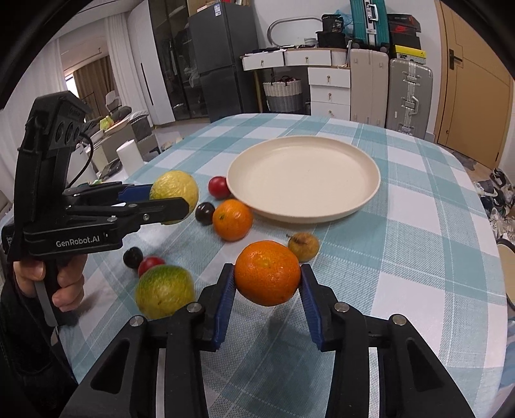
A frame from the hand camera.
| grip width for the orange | 4 cm |
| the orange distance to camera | 10 cm |
